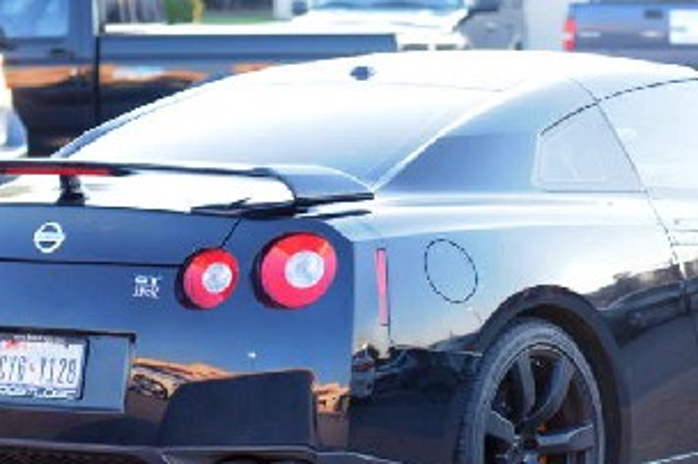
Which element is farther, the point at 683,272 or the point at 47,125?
the point at 47,125

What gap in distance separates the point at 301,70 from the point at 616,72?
0.96 m

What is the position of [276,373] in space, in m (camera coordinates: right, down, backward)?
(-0.17, 0.34, -7.12)

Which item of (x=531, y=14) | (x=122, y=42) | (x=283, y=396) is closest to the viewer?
(x=283, y=396)

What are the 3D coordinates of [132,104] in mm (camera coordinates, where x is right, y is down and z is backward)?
(-1628, -957, -22354)

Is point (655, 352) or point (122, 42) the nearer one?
point (655, 352)

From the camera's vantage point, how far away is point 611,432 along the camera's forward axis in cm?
794

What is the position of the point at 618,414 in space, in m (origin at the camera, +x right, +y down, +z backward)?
(0.72, 0.49, -7.92)

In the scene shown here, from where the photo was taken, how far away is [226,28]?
2096 centimetres

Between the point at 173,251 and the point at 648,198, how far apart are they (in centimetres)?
165

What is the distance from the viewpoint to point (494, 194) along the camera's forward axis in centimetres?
783

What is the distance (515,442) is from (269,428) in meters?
0.75

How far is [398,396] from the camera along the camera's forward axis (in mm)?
7197

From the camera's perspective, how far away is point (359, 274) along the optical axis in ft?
23.5

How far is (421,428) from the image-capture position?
23.7 feet

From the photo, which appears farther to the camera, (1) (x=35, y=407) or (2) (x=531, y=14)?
(2) (x=531, y=14)

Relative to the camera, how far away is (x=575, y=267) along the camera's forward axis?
25.5 ft

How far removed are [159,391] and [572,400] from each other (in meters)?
1.20

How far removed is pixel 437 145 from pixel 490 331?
2.21 ft

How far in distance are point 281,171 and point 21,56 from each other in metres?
16.3

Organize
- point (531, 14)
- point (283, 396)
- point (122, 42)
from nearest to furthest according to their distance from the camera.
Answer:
point (283, 396), point (122, 42), point (531, 14)

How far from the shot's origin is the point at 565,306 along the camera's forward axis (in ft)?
25.3

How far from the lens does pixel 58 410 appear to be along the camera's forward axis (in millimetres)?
7221
